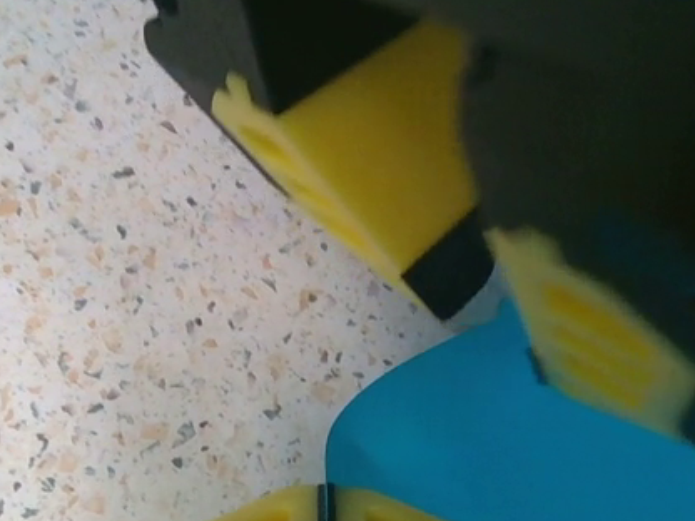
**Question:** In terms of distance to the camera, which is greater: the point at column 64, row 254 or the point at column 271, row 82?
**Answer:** The point at column 64, row 254

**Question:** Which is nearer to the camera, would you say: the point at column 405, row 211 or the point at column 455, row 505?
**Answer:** The point at column 405, row 211

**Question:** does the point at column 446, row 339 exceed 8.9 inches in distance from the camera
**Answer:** No

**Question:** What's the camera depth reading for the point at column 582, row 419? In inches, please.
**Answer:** ~5.8 inches

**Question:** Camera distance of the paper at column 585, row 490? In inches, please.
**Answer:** ~5.7 inches

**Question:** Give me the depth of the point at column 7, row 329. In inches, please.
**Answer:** ~4.9 inches

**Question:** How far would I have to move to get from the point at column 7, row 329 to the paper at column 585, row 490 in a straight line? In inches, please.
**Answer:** ~4.9 inches

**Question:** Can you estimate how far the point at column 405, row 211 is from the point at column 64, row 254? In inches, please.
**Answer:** ~3.0 inches

